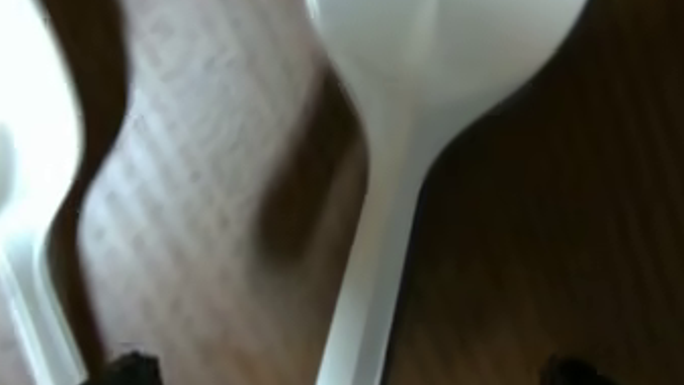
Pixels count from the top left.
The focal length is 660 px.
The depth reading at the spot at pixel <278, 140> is 4.1 inches.
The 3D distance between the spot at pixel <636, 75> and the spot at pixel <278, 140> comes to 2.2 inches.
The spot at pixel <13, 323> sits 4.9 inches from the camera.
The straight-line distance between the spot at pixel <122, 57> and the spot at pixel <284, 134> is 1.1 inches.
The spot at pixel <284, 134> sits 4.1 inches from the camera.
